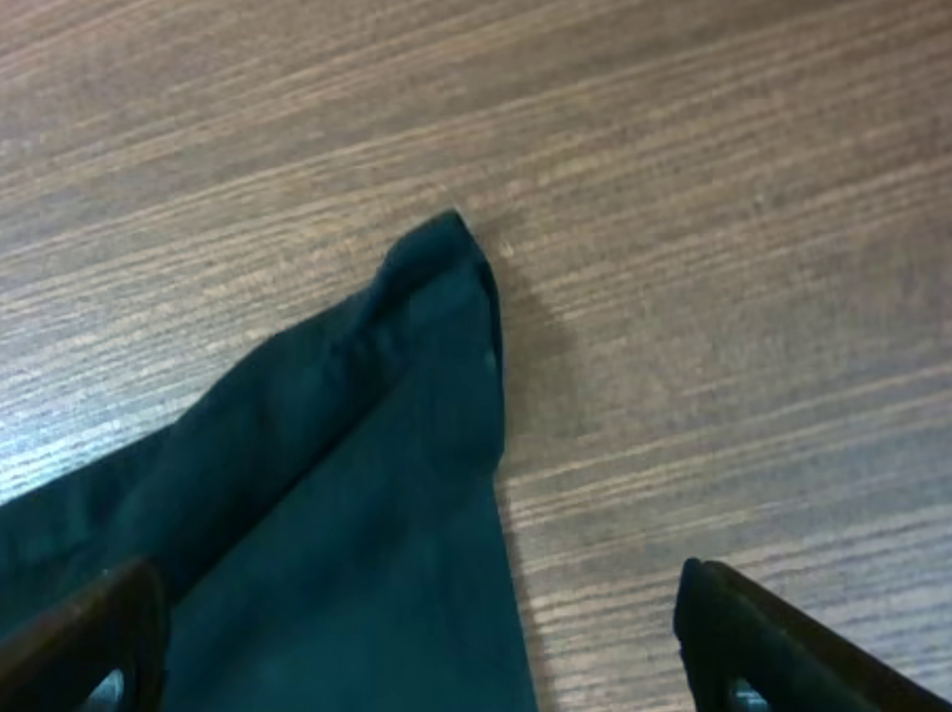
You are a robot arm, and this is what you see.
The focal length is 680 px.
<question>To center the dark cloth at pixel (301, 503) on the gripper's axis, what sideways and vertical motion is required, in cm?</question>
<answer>You'd move 3.3 cm to the left and 3.5 cm down.</answer>
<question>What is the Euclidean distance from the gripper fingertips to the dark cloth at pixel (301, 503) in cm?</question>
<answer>8.0 cm, roughly.</answer>
